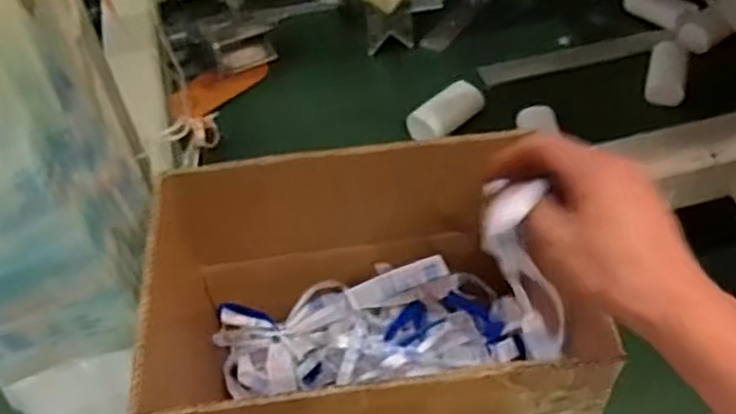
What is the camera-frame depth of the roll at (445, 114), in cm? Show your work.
Edges: (411, 138), (480, 89)
Physical size parallel to the image plane ≈ 14.1 cm
Size in the image = √((480 − 411)² + (138 − 89)²) = 85 px
Focal length ≈ 720 px
Distance = focal length × physical size ÷ size in the image = 720 × 14.1 ÷ 85 = 119.4 cm
